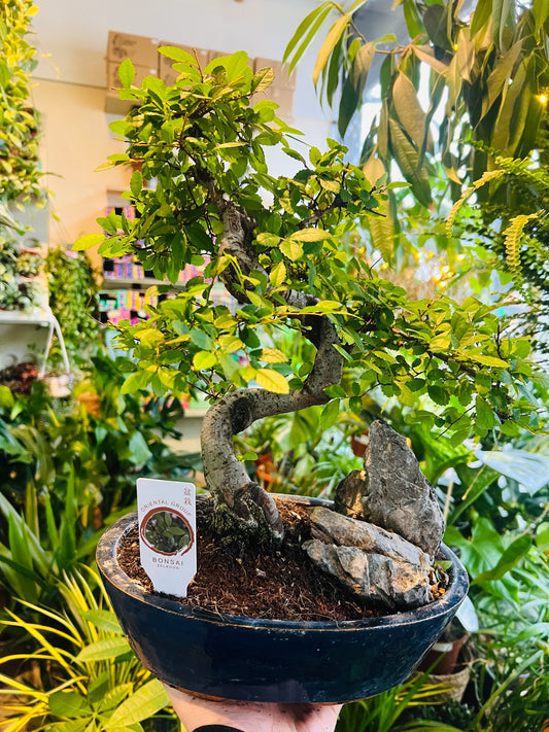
Question: How far into the scene is the white label tag at column 167, row 533, counting from the camera, in cm?
Answer: ~48.9 cm.

Question: Give me the range from the camera to the point at column 496, row 348. Report lengths in cm.
Answer: ~51.1 cm.

Question: How distant is the twisted bonsai trunk at column 253, row 405 from the white label tag at column 167, row 533, in cm?
Answer: ~13.8 cm.

Question: Please report the distance between the lens and the twisted bonsai trunk at column 253, row 405. Report lengths in cm.
Answer: ~59.0 cm.

Question: closest to cam between the point at column 533, row 76 and the point at column 320, row 374?
Answer: The point at column 320, row 374.

Question: Find the depth of the point at column 416, row 313. Report lengths in cm.
Answer: ~53.9 cm.

